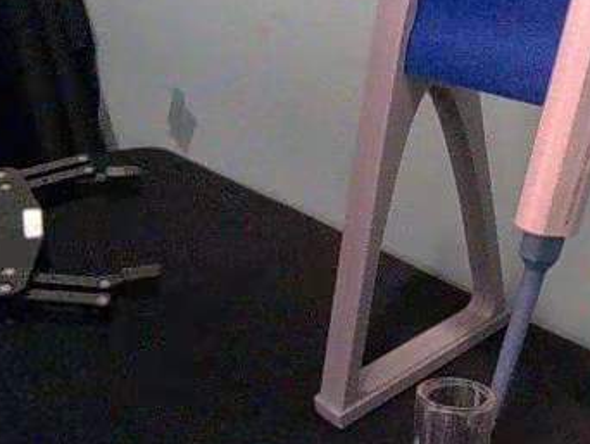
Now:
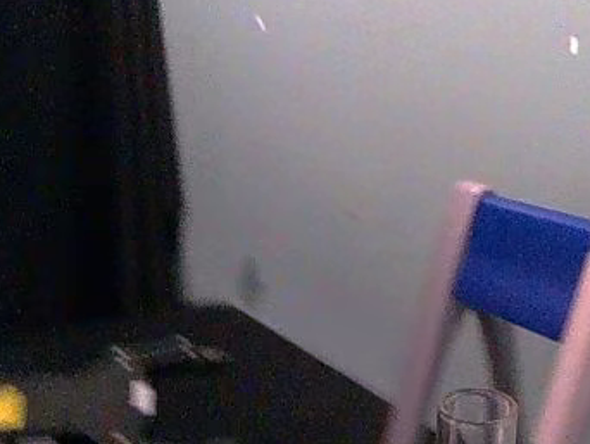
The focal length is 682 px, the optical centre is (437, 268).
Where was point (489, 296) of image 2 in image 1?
[448, 63]
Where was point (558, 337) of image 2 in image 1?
[539, 96]
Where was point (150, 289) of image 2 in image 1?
[72, 140]
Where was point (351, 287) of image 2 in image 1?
[291, 107]
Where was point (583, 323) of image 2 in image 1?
[576, 64]
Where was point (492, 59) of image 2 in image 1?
out of view
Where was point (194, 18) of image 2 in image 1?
out of view
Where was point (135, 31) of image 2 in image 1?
out of view
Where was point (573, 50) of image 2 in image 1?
out of view
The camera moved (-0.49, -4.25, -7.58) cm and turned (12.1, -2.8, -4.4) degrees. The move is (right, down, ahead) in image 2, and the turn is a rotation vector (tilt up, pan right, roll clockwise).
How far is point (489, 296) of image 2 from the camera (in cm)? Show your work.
Same point in image 1: (448, 63)
Lens distortion: small
Without the rotation = (448, 63) rotated by (-12.1, 2.8, 4.4) degrees = (490, 215)
Shift in y = 215 - 296 = -81 px
Pixels from centre = 215 - 268 = -53 px
Depth = (focal length * move down - pixels from centre * move ahead) / shift = (682 * (-4.25) - (-53) * (-7.58)) / (-81) = (-2898.5 - 401.74) / (-81) = -3300.24 / (-81) = 40.7 cm
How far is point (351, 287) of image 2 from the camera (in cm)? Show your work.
Same point in image 1: (291, 107)
Lens distortion: small
Without the rotation = (291, 107) rotated by (-12.1, 2.8, 4.4) degrees = (336, 246)
Shift in y = 246 - 287 = -41 px
Pixels from centre = 246 - 268 = -22 px
Depth = (focal length * move down - pixels from centre * move ahead) / shift = (682 * (-4.25) - (-22) * (-7.58)) / (-41) = (-2898.5 - 166.76) / (-41) = -3065.26 / (-41) = 74.8 cm
